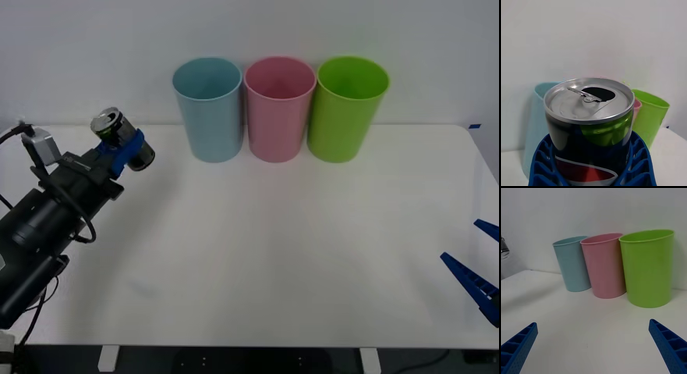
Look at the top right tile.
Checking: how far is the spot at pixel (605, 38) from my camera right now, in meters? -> It's 0.465 m away.
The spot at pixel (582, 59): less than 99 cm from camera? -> yes
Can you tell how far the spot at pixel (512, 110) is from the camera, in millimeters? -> The camera is 410 mm from the spot at pixel (512, 110).
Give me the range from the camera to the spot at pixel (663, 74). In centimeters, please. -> It's roughly 69.3 cm from the lens.
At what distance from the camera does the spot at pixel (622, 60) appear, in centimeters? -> The spot at pixel (622, 60) sits about 53.7 cm away.
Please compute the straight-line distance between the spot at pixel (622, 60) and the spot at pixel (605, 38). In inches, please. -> Looks like 4.4 in.
